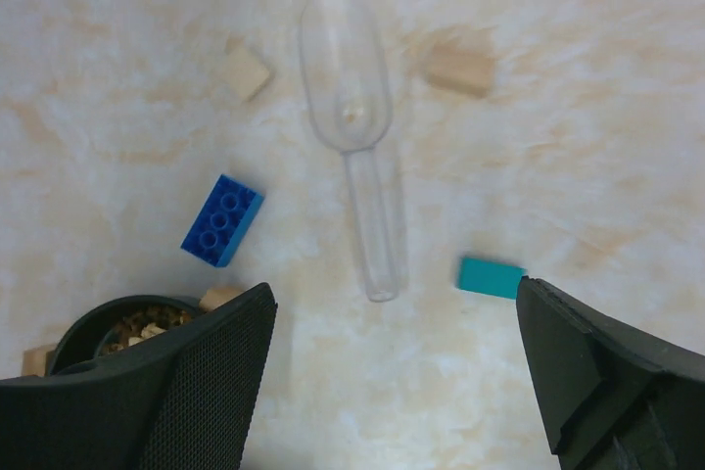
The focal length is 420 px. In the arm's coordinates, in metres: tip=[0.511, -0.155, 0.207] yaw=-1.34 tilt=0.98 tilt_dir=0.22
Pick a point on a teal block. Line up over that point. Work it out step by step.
Teal block: at (488, 278)
Spot straight below the gripper: (397, 285)
Gap right in the picture ≈ 0.069 m
Gap up in the picture ≈ 0.006 m
Picture right, in the arm's axes = (cos(yaw), sin(yaw)) = (cos(-1.34), sin(-1.34)) = (0.229, -0.973)
Picture up, in the arm's axes = (-sin(yaw), cos(yaw)) = (0.973, 0.229)
Move = gap right · picture right + gap up · picture up = 0.069 · (0.229, -0.973) + 0.006 · (0.973, 0.229) = (0.022, -0.066) m
New position = tip + move = (0.511, -0.155) + (0.022, -0.066) = (0.533, -0.221) m
Distance to move = √(0.022² + (-0.066)²) = 0.070 m
Lined up to begin with (within 0.02 m)? 0.070 ≥ 0.02, so no
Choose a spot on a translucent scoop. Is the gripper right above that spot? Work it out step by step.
Translucent scoop: at (341, 54)
Spot straight below the gripper: (397, 285)
Gap right in the picture ≈ -0.048 m
Gap up in the picture ≈ 0.190 m
Picture right, in the arm's axes = (cos(yaw), sin(yaw)) = (cos(-1.34), sin(-1.34)) = (0.229, -0.973)
Picture up, in the arm's axes = (-sin(yaw), cos(yaw)) = (0.973, 0.229)
Move = gap right · picture right + gap up · picture up = -0.048 · (0.229, -0.973) + 0.190 · (0.973, 0.229) = (0.174, 0.090) m
New position = tip + move = (0.511, -0.155) + (0.174, 0.090) = (0.685, -0.065) m
Distance to move = √(0.174² + 0.090²) = 0.196 m
Lined up (within 0.02 m)? 0.196 ≥ 0.02, so no
